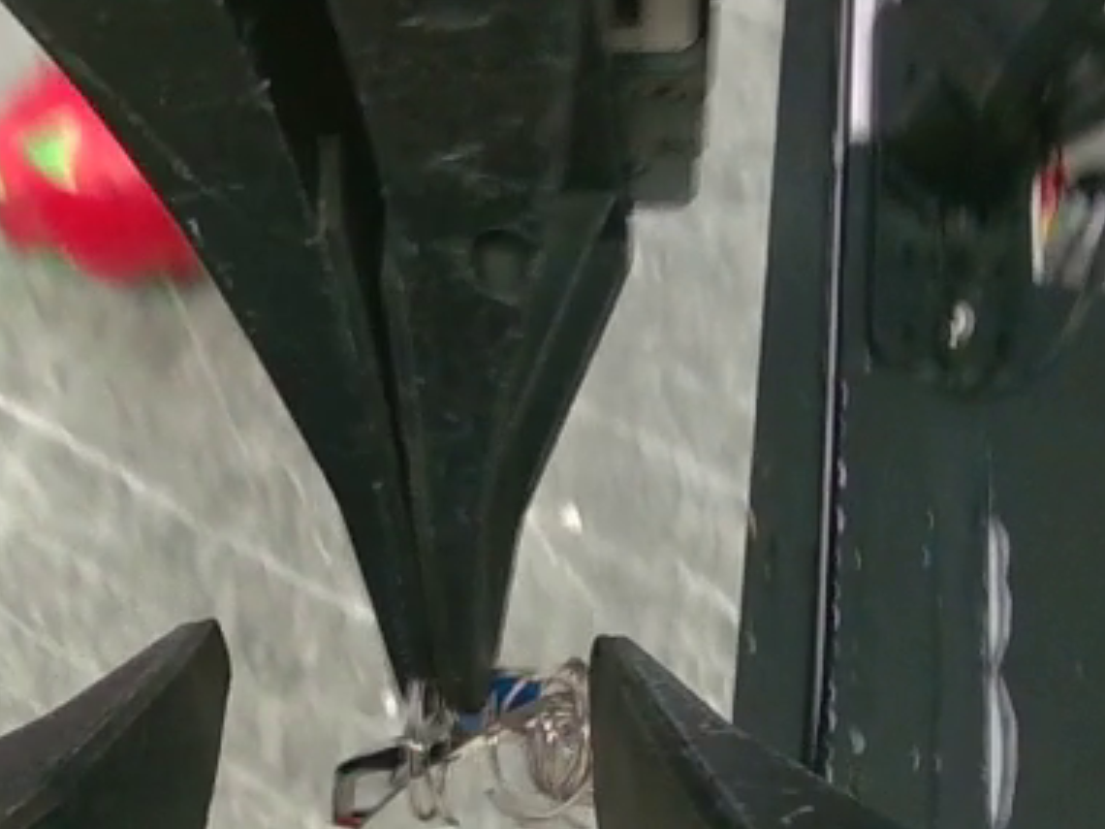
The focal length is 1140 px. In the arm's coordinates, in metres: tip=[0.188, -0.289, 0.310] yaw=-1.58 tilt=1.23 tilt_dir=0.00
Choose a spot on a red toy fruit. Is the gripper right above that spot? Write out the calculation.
Red toy fruit: pixel (50, 167)
Spot straight below the gripper: (411, 686)
Offset right in the image ≈ -0.153 m
Offset up in the image ≈ 0.238 m
Image right, in the arm's axes = (cos(yaw), sin(yaw)) = (cos(-1.58), sin(-1.58)) = (-0.009, -1.000)
Image up, in the arm's axes = (-sin(yaw), cos(yaw)) = (1.000, -0.009)
Move = offset right * image right + offset up * image up = -0.153 * (-0.009, -1.000) + 0.238 * (1.000, -0.009) = (0.239, 0.151) m
Goal = tip + move = (0.188, -0.289) + (0.239, 0.151) = (0.427, -0.138) m
Length of the move = sqrt(0.239^2 + 0.151^2) = 0.283 m
Lined up (within 0.02 m)? 0.283 >= 0.02, so no
